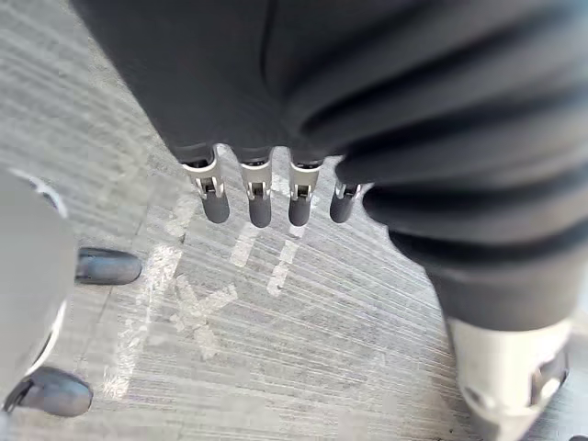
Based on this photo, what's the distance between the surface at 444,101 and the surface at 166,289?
about 0.671 m
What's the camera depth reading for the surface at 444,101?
about 0.051 m
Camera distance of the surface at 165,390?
about 0.616 m
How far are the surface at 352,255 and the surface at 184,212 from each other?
about 0.492 m
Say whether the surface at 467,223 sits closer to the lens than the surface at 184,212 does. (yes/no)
yes
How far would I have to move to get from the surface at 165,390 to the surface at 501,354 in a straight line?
about 0.720 m
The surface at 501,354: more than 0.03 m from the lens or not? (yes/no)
yes
